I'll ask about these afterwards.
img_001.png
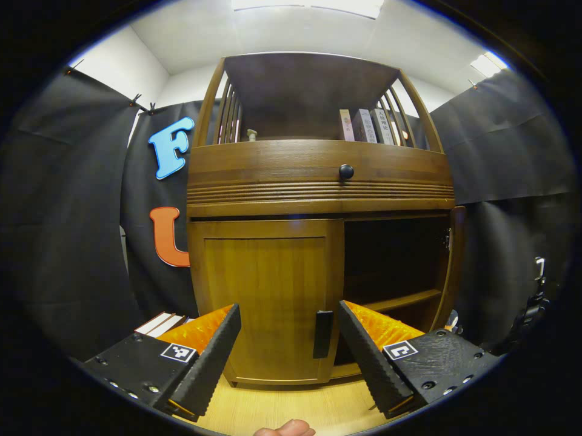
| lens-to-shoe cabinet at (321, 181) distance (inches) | 12.8 |
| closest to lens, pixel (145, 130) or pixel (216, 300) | pixel (216, 300) |
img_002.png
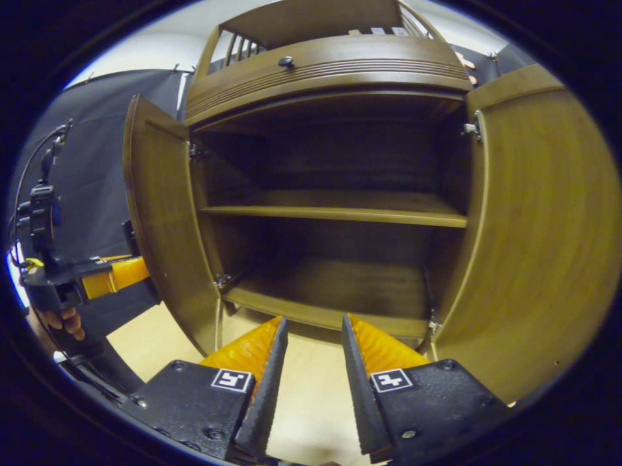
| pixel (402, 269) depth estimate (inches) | 24.4 |
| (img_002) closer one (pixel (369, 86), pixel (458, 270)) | pixel (369, 86) |
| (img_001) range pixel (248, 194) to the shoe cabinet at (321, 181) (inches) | 5.0 |
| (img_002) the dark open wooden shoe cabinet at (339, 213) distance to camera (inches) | 12.4 |
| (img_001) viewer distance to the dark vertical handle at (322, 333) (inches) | 12.3 |
